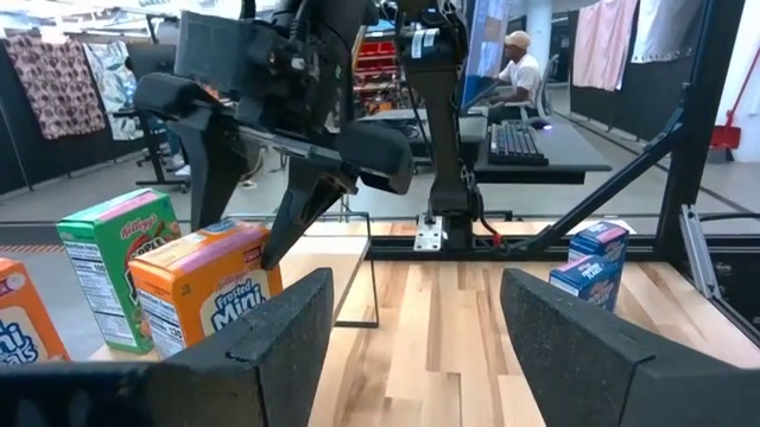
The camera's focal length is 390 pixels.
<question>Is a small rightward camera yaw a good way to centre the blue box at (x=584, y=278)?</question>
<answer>Yes</answer>
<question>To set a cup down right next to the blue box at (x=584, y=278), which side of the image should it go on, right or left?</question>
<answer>Right</answer>
